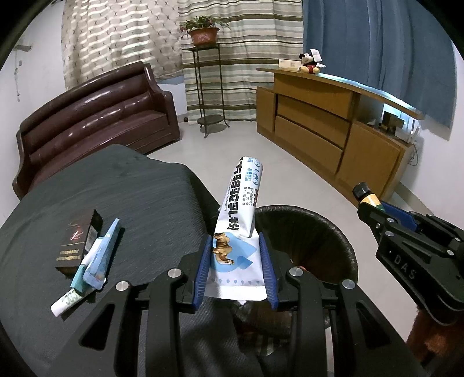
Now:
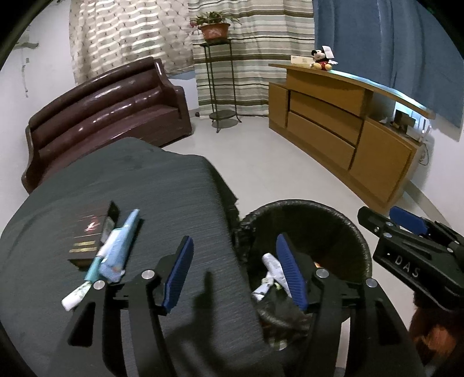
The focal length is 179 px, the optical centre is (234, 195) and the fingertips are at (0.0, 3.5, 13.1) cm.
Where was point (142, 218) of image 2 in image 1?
[123, 227]
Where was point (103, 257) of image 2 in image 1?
[86, 265]
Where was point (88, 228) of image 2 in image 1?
[73, 237]
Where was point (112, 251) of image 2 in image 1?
[95, 259]
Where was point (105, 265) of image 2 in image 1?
[88, 273]
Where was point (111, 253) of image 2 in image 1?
[94, 261]
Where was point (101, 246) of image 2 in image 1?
[85, 254]
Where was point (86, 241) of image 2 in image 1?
[71, 250]
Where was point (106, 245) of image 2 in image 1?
[90, 253]
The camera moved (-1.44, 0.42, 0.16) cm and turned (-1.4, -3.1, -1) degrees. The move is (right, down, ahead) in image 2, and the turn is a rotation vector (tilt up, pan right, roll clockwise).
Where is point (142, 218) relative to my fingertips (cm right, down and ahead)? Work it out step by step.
Match in image 1: (123, 227)
Lens distortion: too large to triangulate
Depth ~ 19.4 cm
Right of the camera ~ -11.2 cm
Down from the camera ~ 2.8 cm
Offset = (right, down, depth) - fingertips = (-11.2, 2.8, 19.4) - (0.0, 3.5, 13.1) = (-11.2, -0.7, 6.3) cm
If I closed now, would that point be between the fingertips? no
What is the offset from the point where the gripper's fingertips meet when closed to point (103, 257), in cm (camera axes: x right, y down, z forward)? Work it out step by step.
Match in image 1: (86, 265)
Lens distortion: too large to triangulate
Depth ~ 13.3 cm
Right of the camera ~ -13.0 cm
Down from the camera ~ 6.1 cm
Offset = (right, down, depth) - fingertips = (-13.0, 6.1, 13.3) - (0.0, 3.5, 13.1) = (-13.0, 2.6, 0.2) cm
If I closed now, would that point be between the fingertips? no
